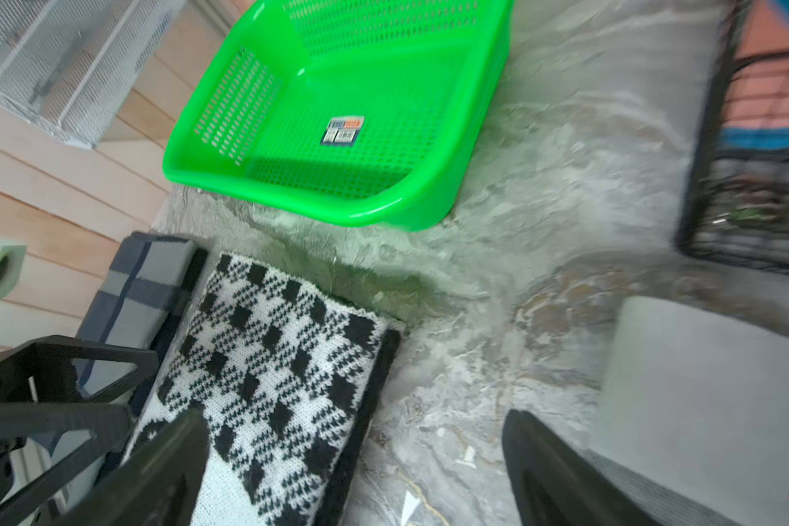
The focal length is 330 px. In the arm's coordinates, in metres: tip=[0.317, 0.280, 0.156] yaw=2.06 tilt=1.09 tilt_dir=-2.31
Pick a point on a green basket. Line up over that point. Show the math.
Green basket: pixel (378, 37)
Going straight down, the gripper lands at: (490, 439)
Gap right in the picture ≈ -0.048 m
Gap up in the picture ≈ 0.378 m
Picture right, in the arm's axes = (cos(yaw), sin(yaw)) = (cos(2.06), sin(2.06)) = (-0.470, 0.883)
Picture up, in the arm's axes = (-sin(yaw), cos(yaw)) = (-0.883, -0.470)
Move = gap right × picture right + gap up × picture up = -0.048 × (-0.470, 0.883) + 0.378 × (-0.883, -0.470) = (-0.311, -0.220) m
Target = tip + move = (0.317, 0.280) + (-0.311, -0.220) = (0.006, 0.060) m
Distance to move = √((-0.311)² + (-0.220)²) = 0.381 m
Lined up before moving (within 0.02 m)? 0.381 ≥ 0.02, so no
